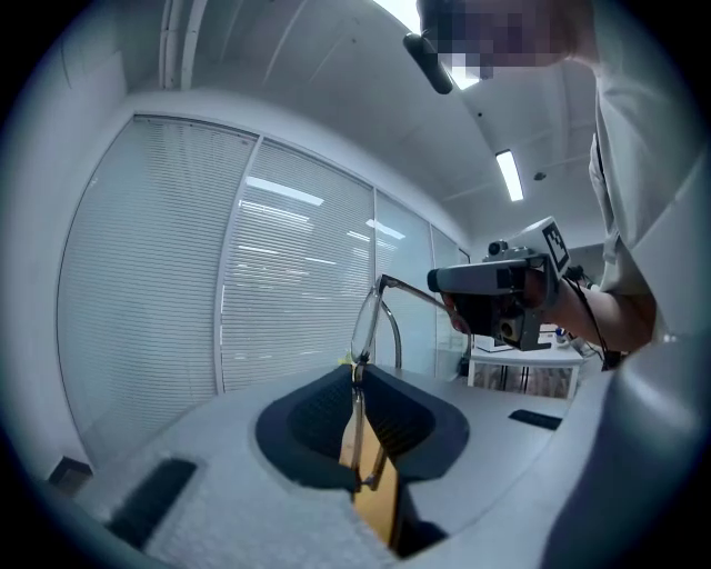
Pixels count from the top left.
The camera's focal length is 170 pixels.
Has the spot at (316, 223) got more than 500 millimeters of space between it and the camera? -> yes
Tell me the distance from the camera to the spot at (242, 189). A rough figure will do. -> 797 millimeters
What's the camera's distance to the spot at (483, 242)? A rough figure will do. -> 3081 millimeters
